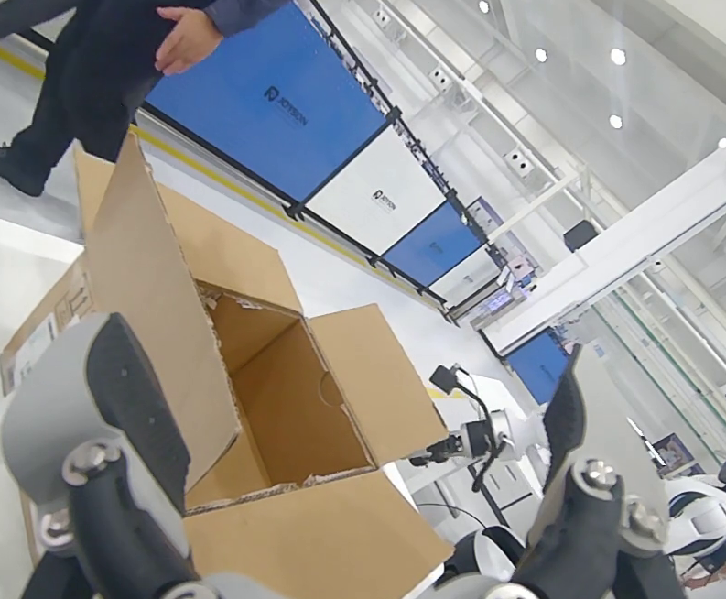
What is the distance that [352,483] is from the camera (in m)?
0.439

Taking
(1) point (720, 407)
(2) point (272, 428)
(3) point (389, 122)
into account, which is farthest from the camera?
(1) point (720, 407)

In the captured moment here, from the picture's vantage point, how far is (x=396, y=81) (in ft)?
22.565

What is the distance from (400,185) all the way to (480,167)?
3.547 metres

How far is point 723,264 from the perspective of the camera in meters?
7.610

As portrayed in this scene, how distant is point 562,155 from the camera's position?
7.605m

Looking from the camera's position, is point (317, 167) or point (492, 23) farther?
point (492, 23)

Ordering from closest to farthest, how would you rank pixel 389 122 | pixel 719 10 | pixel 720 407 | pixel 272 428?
pixel 272 428
pixel 389 122
pixel 719 10
pixel 720 407

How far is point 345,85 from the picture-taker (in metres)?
3.011

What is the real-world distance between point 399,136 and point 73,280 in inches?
142.12

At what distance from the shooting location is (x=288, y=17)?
97.14 inches

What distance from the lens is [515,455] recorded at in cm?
62.3

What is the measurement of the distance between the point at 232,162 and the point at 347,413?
289.3 centimetres

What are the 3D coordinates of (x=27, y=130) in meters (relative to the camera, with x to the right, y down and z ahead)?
(-1.107, -0.559, 1.393)

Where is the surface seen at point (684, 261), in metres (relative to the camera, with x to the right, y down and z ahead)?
(5.751, -0.683, 7.851)

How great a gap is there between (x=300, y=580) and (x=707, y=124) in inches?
334.03

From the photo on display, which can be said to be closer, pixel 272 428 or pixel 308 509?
pixel 308 509

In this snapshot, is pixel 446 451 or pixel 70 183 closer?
pixel 446 451

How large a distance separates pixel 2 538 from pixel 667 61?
8.616m

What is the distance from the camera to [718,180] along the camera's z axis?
19.071ft

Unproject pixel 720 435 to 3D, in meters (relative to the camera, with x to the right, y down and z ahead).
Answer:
(5.932, 2.248, 7.000)

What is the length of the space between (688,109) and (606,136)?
1.187 meters

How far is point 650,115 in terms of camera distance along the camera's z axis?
6839 millimetres
